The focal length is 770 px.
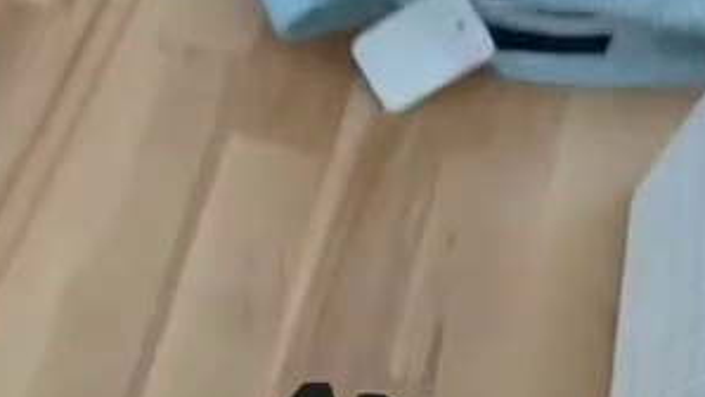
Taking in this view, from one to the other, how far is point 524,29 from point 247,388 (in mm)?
178

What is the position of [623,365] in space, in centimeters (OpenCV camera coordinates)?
(9.8, 6.1, 28.5)

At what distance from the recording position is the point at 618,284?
1.017 ft

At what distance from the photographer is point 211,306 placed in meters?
0.295

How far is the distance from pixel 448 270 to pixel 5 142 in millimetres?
191

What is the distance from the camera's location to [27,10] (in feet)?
1.114

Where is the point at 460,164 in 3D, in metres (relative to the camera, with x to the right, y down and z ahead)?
(0.043, -0.013, 0.325)

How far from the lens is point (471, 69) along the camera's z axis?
13.45 inches

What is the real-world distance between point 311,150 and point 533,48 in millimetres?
99

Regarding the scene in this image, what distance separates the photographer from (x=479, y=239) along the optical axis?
313 mm

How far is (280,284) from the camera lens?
11.80 inches

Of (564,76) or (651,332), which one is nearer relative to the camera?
(651,332)

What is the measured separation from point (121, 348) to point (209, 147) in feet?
0.298

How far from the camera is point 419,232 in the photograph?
12.28 inches

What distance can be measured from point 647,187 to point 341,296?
124 millimetres

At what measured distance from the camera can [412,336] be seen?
0.969 ft

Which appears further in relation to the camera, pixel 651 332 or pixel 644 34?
pixel 644 34

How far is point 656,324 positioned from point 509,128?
0.106 meters

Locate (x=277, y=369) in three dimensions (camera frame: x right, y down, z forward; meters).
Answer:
(-0.029, 0.066, 0.287)

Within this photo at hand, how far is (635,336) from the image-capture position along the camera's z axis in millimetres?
280
